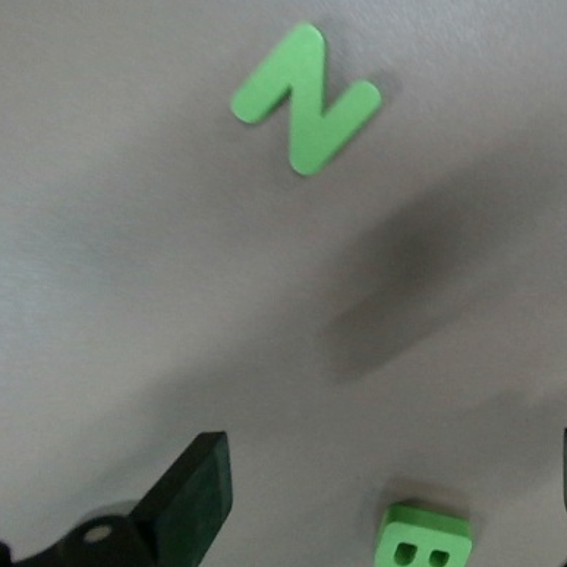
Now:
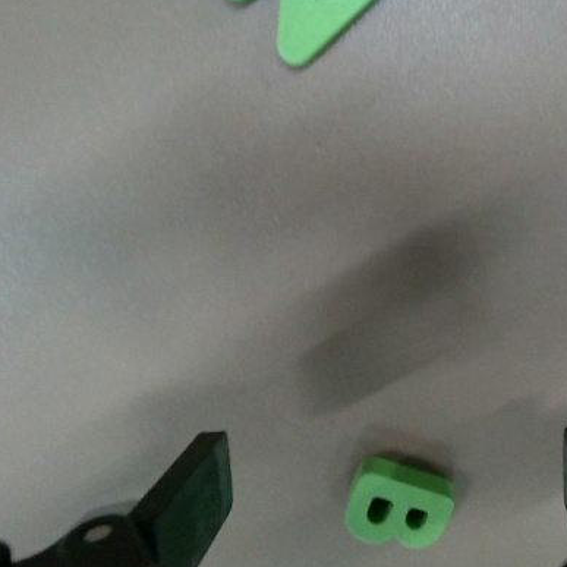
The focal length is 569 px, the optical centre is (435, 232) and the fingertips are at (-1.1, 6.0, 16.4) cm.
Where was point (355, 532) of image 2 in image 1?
out of view
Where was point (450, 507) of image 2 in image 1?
[469, 546]
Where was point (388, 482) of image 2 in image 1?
[412, 528]
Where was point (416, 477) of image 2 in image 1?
[436, 522]
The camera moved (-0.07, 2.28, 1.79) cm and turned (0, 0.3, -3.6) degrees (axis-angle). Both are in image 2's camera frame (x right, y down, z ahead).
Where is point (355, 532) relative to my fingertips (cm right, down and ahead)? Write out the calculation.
Match in image 1: out of view, so can't triangulate
Estimated depth ~ 17.5 cm
Right of the camera = (x - centre x) * depth / focal length = (355 - 435) * 17.5 / 569 = -2.5 cm
Down from the camera = (y - centre y) * depth / focal length = (532 - 232) * 17.5 / 569 = 9.2 cm
From the fingertips = (right, down, depth) - fingertips = (-2.5, 9.2, 17.5) - (-1.1, 6.0, 16.4) = (-1.4, 3.2, 1.1) cm
Between the fingers? no
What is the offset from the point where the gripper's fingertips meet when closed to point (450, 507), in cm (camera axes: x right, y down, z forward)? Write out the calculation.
Match in image 1: (469, 546)
Lens distortion: small
Corrected for the turn = (469, 546) rotated by (0, -0.3, 3.6) degrees = (446, 547)
Shift in y = 547 - 507 = 40 px
Pixels from centre = 547 - 232 = 315 px
Depth = (focal length * move down - pixels from centre * move ahead) / shift = (569 * 2.28 - 315 * 1.79) / 40 = (1297.32 - 563.85) / 40 = 733.47 / 40 = 18.3 cm
Right of the camera = (x - centre x) * depth / focal length = (450 - 435) * 18.3 / 569 = 0.5 cm
Down from the camera = (y - centre y) * depth / focal length = (507 - 232) * 18.3 / 569 = 8.8 cm
From the fingertips = (right, down, depth) - fingertips = (0.5, 8.8, 18.3) - (-1.1, 6.0, 16.4) = (1.6, 2.8, 1.9) cm
Between the fingers? no
